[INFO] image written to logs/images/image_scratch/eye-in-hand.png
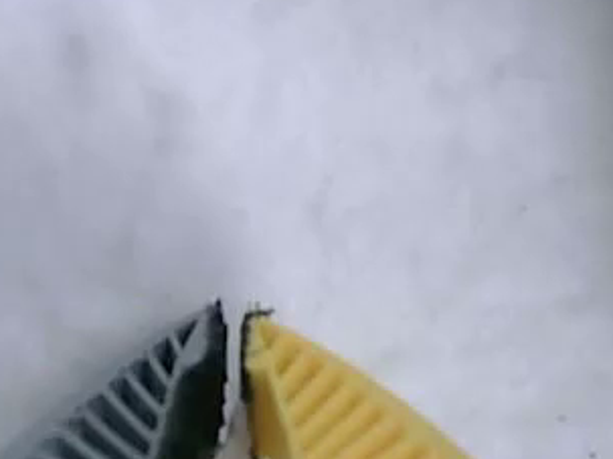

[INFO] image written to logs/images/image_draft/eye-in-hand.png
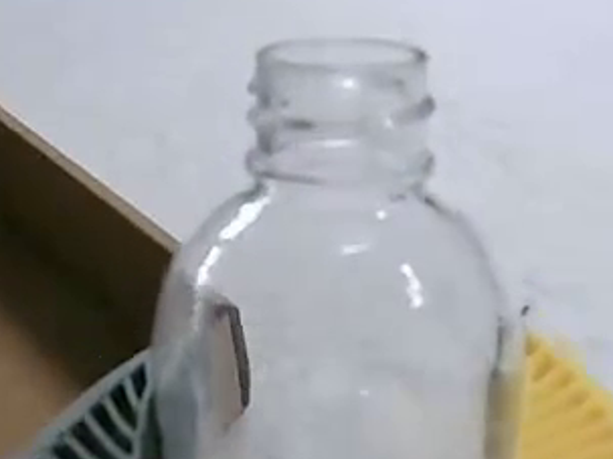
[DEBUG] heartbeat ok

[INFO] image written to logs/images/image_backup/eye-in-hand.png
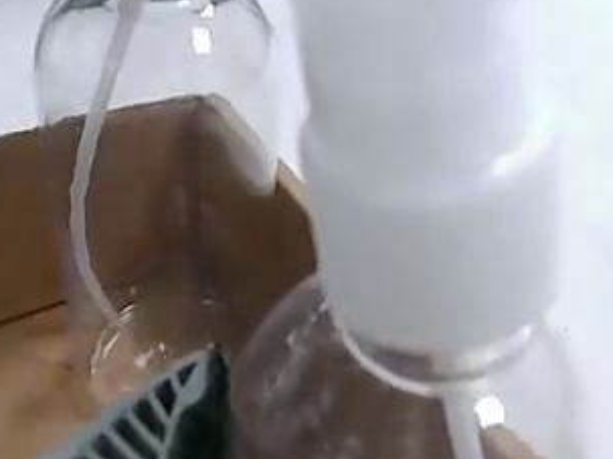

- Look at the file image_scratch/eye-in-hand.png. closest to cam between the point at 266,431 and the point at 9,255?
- the point at 266,431
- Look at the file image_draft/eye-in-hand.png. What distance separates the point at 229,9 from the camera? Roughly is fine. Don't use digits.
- four hundred twenty-one millimetres
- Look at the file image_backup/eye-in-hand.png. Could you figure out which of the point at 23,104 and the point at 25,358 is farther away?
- the point at 23,104
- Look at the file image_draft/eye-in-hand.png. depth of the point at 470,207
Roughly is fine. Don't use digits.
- three hundred fourteen millimetres
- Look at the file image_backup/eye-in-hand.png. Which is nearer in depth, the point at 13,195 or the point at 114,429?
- the point at 114,429
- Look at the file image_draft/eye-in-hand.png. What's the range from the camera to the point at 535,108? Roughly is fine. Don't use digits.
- three hundred fifty-four millimetres
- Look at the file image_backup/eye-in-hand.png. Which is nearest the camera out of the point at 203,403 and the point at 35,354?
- the point at 203,403
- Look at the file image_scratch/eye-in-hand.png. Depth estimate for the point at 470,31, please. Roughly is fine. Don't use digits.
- one hundred twenty-nine millimetres
